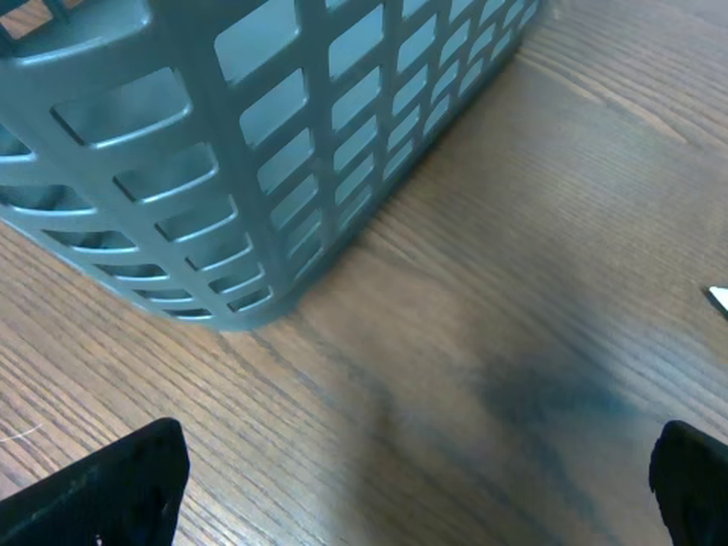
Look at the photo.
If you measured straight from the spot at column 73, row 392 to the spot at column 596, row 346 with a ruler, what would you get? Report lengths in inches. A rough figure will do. 10 in
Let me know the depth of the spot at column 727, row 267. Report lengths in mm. 259 mm
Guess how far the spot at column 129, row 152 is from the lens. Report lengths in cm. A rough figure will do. 12 cm
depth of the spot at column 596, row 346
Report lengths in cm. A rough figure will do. 24 cm
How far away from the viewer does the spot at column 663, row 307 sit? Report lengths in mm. 251 mm
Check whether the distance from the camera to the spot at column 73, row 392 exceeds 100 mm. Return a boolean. True
